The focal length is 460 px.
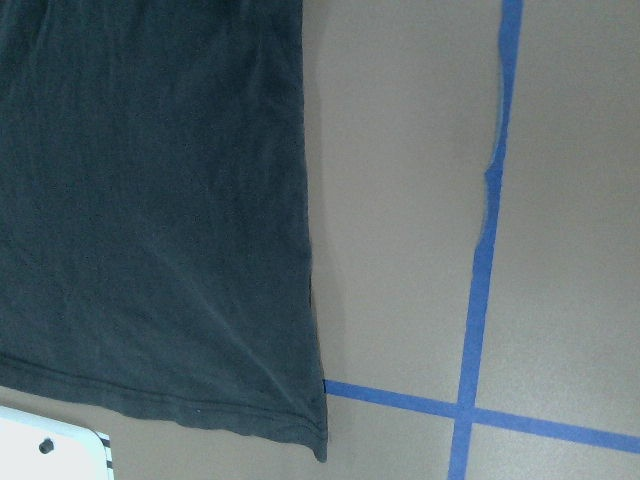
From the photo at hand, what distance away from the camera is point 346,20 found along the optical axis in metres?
0.246

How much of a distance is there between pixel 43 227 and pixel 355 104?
0.799 ft

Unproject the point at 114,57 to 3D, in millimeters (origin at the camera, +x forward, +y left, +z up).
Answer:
(290, 130, 114)

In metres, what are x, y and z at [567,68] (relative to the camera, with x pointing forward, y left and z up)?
(0.220, -0.117, 0.081)

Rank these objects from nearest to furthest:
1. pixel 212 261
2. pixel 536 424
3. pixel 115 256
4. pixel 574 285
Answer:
pixel 574 285 < pixel 536 424 < pixel 212 261 < pixel 115 256

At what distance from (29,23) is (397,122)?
25.0 cm

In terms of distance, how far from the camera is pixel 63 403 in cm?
36.9

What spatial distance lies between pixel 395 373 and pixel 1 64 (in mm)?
333

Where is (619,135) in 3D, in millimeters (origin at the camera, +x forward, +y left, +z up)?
(219, -142, 49)

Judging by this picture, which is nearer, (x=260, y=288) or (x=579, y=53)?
(x=579, y=53)

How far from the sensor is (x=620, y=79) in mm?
215

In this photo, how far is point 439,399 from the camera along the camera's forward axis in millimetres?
275

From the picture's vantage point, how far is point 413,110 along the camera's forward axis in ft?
0.803

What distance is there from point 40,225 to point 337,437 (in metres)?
0.258

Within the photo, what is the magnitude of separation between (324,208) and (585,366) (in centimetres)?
16.5

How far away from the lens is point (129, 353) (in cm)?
33.5

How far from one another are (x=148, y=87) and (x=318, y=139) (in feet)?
0.377

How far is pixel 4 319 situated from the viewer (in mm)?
366

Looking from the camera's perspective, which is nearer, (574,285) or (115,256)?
(574,285)

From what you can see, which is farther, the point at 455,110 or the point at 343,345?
the point at 343,345

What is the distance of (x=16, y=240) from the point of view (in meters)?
0.345

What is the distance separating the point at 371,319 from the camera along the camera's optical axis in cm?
27.7

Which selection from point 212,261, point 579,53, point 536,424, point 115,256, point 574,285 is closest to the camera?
point 579,53
